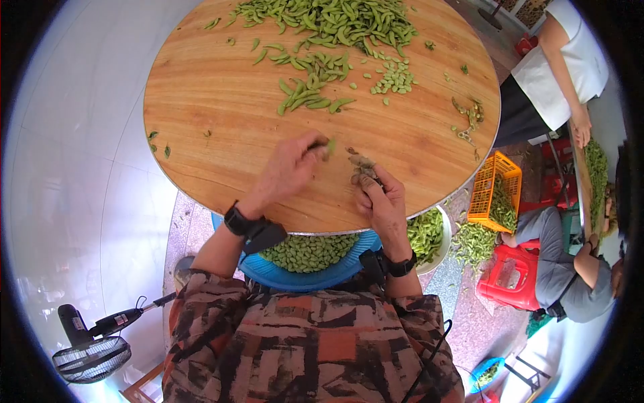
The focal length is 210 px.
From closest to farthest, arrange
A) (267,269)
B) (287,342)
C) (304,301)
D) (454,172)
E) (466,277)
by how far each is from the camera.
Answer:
(287,342)
(304,301)
(454,172)
(267,269)
(466,277)

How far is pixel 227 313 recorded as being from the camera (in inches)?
11.04

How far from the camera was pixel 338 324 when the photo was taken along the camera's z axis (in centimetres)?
26.0

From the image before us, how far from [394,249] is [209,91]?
0.519m

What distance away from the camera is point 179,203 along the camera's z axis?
1151 millimetres

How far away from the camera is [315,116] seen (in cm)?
38.0

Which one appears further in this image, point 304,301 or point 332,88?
point 332,88

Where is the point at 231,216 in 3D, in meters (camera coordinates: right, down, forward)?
(-0.123, 0.032, 0.271)

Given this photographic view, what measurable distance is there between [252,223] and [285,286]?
164 mm

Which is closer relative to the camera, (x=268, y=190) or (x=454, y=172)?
(x=268, y=190)

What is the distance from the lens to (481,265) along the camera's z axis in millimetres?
1019

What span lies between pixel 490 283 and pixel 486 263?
15.1cm

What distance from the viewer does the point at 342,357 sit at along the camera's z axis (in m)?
0.199

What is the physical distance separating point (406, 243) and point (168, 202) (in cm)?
131.0

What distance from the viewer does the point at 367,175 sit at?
0.301 meters

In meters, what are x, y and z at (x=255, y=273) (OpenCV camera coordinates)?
(-0.127, 0.163, 0.380)

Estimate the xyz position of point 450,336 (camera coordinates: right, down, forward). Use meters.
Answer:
(0.937, 1.024, 0.972)

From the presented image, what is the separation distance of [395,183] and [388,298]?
232 millimetres

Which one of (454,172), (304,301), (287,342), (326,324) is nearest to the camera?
(287,342)

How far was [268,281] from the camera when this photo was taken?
0.373 meters

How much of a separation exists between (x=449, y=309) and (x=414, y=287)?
1.149 metres

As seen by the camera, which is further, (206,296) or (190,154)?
(190,154)

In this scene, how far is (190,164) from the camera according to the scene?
382mm
